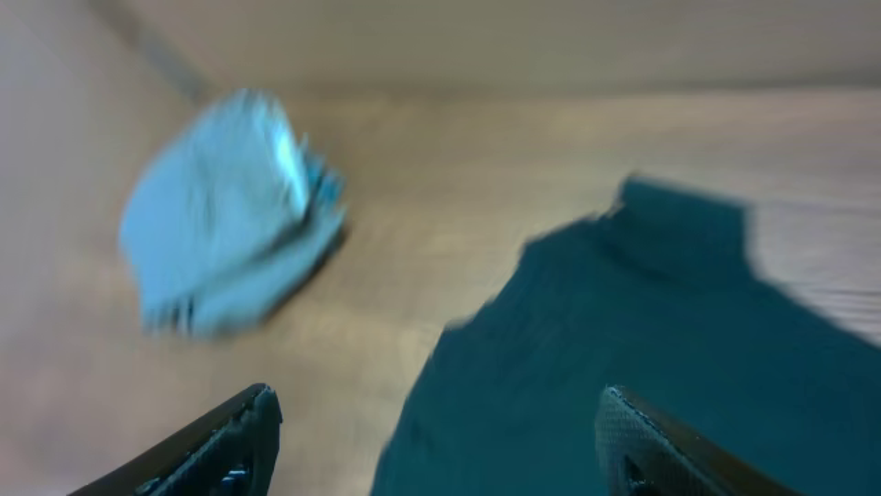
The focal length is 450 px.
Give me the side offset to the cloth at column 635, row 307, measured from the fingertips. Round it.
20cm to the right.
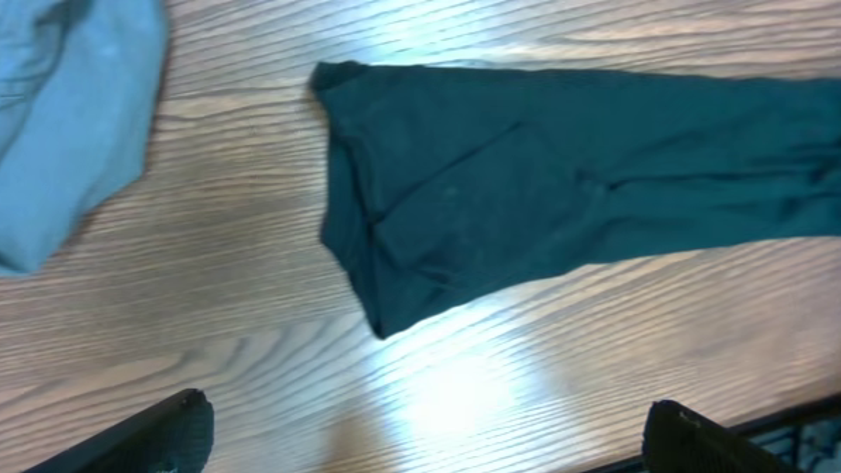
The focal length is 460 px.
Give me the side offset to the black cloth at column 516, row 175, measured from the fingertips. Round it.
6cm to the right.
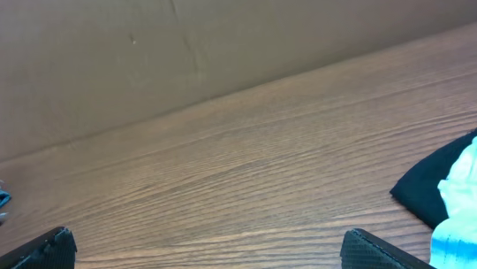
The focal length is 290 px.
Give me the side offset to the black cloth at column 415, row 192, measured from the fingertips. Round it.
19cm to the right.
